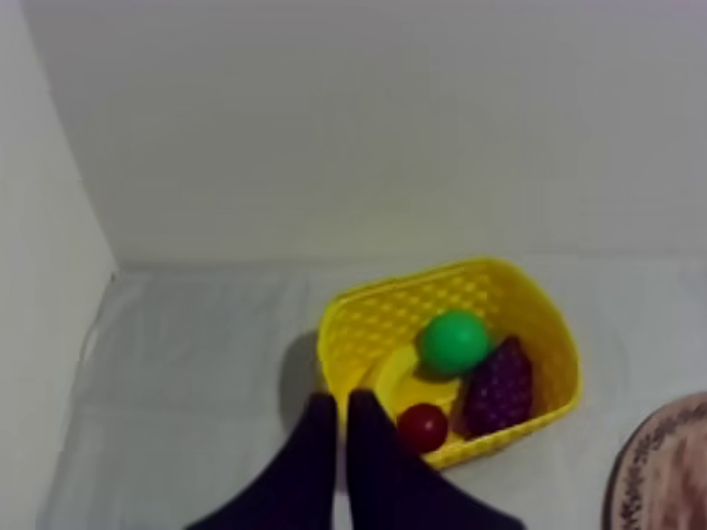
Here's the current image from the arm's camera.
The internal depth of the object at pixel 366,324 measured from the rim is 3.7 inches.
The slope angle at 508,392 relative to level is 10°.
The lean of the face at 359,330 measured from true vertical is 17°.
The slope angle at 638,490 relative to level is 7°.
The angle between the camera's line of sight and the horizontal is 48°.
